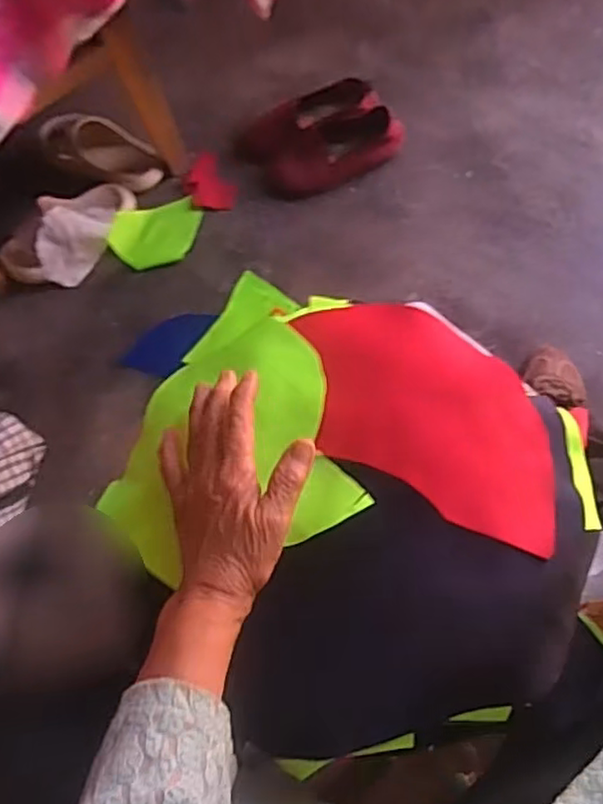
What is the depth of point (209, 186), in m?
1.107
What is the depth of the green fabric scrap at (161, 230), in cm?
109.7
